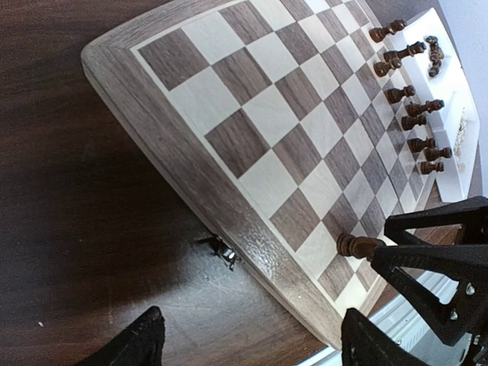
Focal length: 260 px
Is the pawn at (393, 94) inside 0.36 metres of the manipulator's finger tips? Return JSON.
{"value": true}
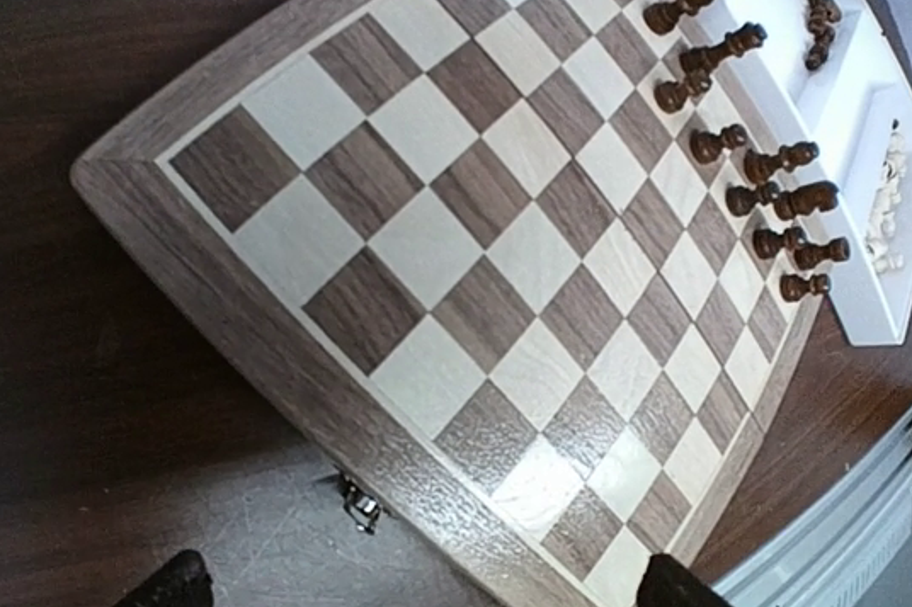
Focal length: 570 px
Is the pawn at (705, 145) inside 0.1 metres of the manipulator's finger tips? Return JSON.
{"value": false}
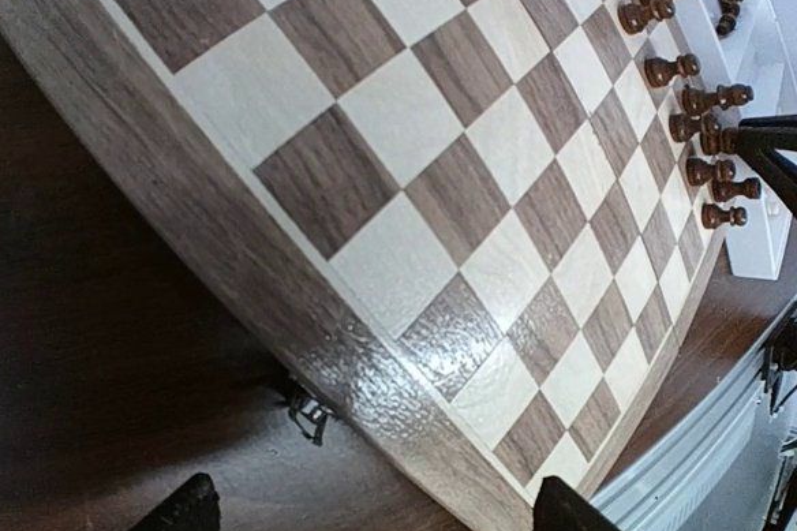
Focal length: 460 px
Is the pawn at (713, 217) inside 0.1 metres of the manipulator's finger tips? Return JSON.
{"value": false}
